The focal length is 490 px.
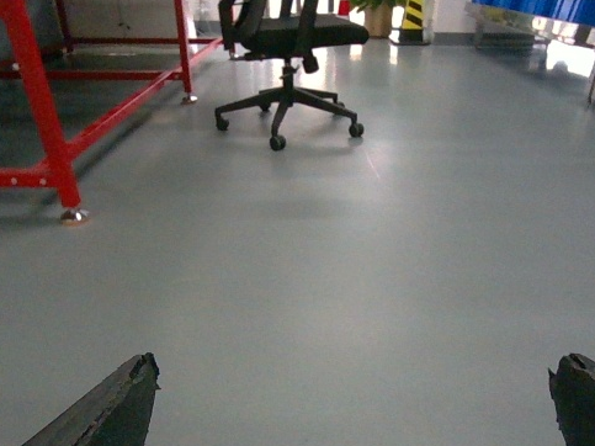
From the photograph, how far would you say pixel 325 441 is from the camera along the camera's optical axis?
2.511 ft

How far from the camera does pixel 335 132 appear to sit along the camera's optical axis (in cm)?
219.3

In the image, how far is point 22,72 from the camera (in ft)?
4.098

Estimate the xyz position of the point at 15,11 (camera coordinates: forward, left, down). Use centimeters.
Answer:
(117.7, 64.8, -48.5)

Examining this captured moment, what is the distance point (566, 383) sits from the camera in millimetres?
91

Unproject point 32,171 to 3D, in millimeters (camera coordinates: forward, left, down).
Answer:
(1391, 736, -141)

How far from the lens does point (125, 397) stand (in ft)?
0.284

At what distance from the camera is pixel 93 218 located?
4.816 feet

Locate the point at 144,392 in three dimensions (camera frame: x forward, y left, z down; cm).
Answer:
(9.6, 3.0, 3.4)

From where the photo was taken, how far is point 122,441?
8.6 centimetres

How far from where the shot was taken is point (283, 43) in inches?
75.30

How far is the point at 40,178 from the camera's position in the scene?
54.68 inches
